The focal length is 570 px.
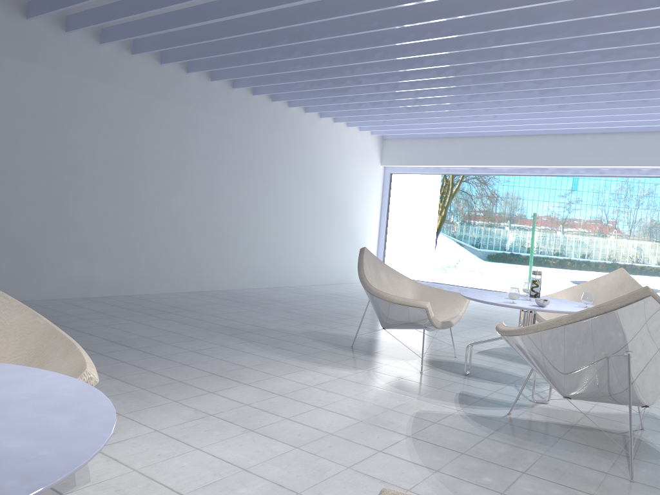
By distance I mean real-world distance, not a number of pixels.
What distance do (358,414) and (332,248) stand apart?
618 centimetres

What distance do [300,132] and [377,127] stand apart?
154 centimetres

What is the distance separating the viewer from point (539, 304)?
127 inches

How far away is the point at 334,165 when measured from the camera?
28.6ft

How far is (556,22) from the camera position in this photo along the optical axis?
159 inches

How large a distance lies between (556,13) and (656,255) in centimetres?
623

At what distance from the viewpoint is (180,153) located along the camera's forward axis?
637 centimetres

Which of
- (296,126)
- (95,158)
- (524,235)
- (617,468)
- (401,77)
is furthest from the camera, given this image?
(524,235)

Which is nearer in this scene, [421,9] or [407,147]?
[421,9]

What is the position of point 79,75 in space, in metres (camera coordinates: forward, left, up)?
(5.36, 2.35, 1.62)

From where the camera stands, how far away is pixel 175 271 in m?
6.46

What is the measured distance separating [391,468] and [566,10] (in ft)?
11.1

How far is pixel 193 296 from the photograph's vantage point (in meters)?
6.26

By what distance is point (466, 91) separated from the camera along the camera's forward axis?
6.25m

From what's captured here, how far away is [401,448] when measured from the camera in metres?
2.35

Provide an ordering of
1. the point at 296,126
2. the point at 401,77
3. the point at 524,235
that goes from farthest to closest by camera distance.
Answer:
the point at 524,235
the point at 296,126
the point at 401,77

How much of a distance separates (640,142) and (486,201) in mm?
3297

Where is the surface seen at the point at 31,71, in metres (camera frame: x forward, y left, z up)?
(5.01, 2.61, 1.54)

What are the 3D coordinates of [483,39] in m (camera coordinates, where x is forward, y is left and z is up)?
(4.69, -1.26, 1.71)

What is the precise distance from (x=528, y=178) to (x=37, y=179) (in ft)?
25.9

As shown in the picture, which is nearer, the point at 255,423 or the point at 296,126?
the point at 255,423

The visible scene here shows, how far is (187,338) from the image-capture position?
414 cm

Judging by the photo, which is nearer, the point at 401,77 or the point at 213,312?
the point at 213,312
